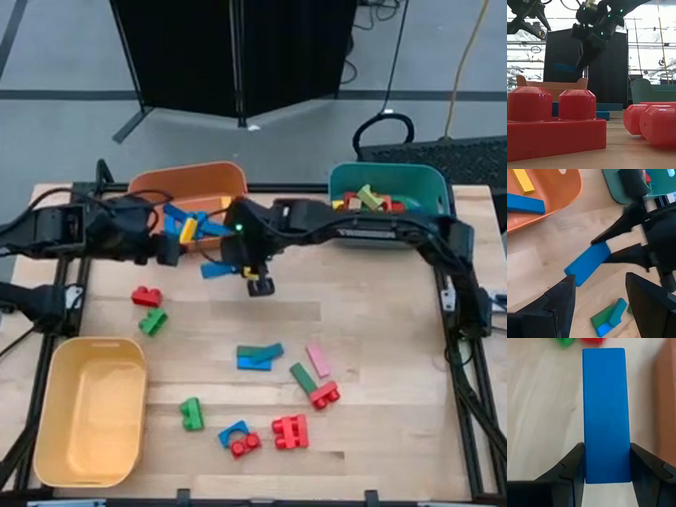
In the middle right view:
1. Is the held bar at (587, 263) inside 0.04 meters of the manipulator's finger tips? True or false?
False
